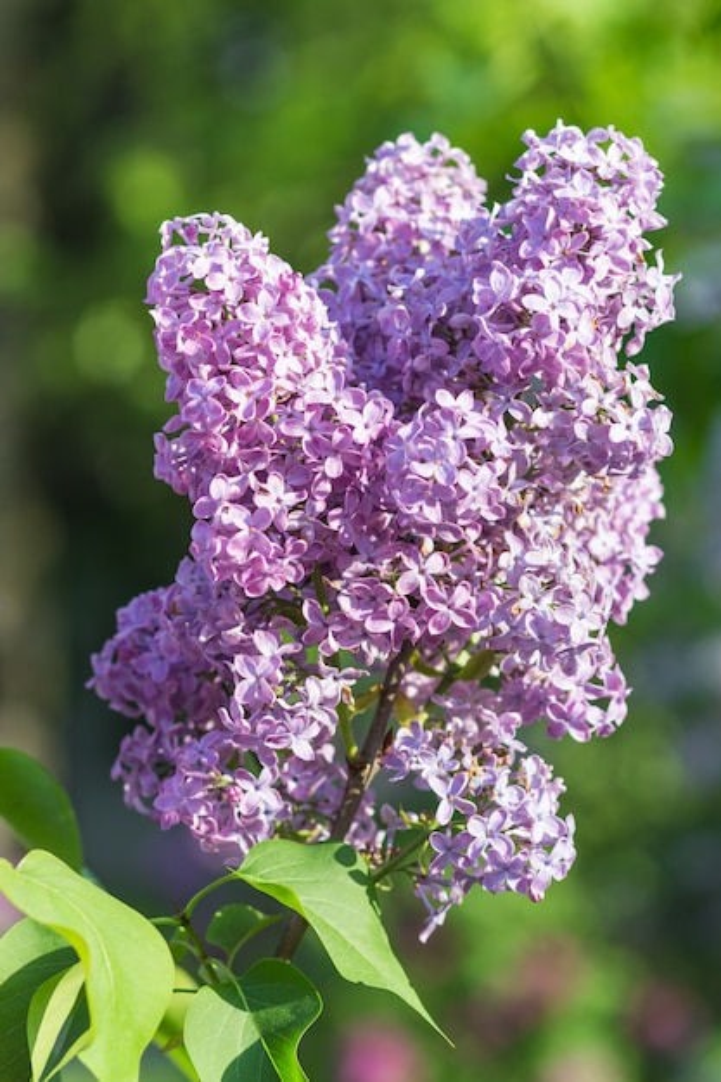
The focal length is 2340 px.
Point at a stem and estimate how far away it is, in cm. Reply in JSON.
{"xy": [355, 782], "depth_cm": 54.5}
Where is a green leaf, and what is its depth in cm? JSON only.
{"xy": [334, 910], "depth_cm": 50.2}
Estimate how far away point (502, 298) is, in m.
0.517
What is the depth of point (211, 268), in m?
0.517
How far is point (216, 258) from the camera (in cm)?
51.8
